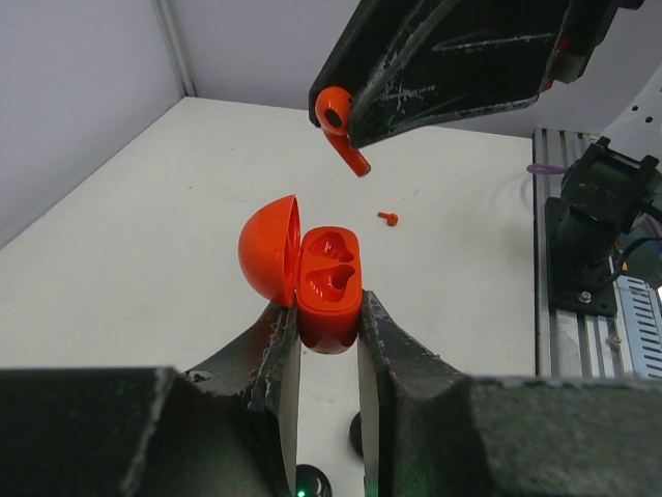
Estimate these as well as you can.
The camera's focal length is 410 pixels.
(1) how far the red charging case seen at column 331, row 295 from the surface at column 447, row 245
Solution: About 0.433 m
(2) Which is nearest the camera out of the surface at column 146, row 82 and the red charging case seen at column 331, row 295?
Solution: The red charging case seen at column 331, row 295
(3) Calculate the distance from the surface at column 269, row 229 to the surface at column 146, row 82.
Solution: About 0.815 m
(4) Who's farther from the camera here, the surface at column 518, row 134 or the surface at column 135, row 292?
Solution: The surface at column 518, row 134
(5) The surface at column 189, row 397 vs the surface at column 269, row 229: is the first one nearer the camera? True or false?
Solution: True
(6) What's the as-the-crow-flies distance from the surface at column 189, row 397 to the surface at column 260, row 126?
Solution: About 0.781 m
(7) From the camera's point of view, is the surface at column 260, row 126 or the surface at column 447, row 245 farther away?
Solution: The surface at column 260, row 126
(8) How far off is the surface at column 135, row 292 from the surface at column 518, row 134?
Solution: About 0.692 m
